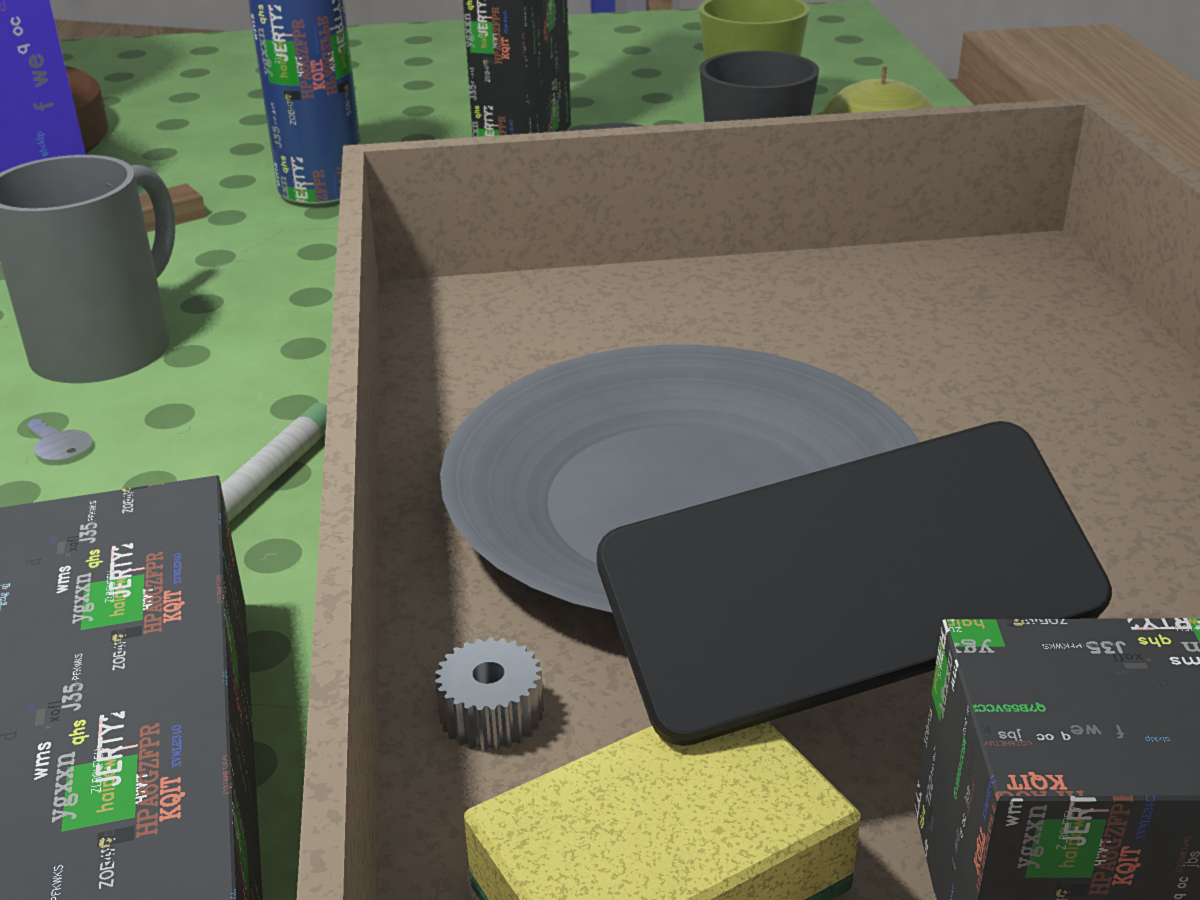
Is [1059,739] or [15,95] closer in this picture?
[1059,739]

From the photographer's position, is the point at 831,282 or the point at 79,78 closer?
the point at 831,282

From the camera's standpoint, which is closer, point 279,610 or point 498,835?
point 498,835

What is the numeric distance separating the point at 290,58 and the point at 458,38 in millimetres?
356

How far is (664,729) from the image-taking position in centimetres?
39.7

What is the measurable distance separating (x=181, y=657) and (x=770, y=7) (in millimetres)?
652

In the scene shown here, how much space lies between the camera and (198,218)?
2.667 feet

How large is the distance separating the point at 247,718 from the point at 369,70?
27.83 inches

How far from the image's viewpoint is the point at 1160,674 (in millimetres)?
359

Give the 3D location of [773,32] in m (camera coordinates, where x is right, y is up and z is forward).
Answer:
(0.107, 0.257, 0.850)

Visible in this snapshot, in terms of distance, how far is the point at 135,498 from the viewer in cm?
47.0

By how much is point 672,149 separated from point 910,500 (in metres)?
0.335

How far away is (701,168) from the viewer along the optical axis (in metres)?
0.723

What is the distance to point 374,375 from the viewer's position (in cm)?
61.5

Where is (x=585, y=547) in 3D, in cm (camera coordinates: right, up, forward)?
(-0.6, -3.7, 52.8)

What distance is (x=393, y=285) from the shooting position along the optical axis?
2.391 ft

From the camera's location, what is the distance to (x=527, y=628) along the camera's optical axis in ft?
1.624
